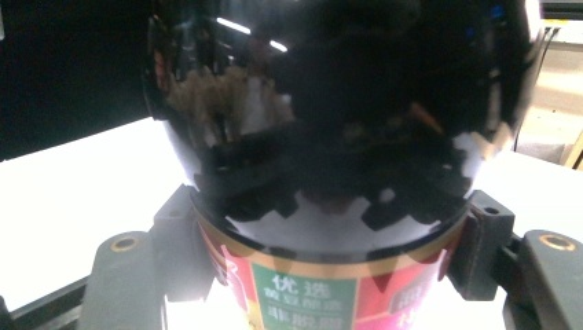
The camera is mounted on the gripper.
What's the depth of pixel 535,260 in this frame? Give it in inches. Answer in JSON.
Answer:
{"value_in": 2.4}
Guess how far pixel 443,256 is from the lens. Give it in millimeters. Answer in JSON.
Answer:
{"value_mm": 69}
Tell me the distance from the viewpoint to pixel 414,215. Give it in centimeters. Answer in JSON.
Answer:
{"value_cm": 5.5}
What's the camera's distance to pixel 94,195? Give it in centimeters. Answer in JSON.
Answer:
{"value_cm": 28.2}
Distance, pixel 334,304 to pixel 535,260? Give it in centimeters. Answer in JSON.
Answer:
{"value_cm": 4.2}
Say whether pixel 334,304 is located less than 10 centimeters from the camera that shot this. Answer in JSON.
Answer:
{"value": true}
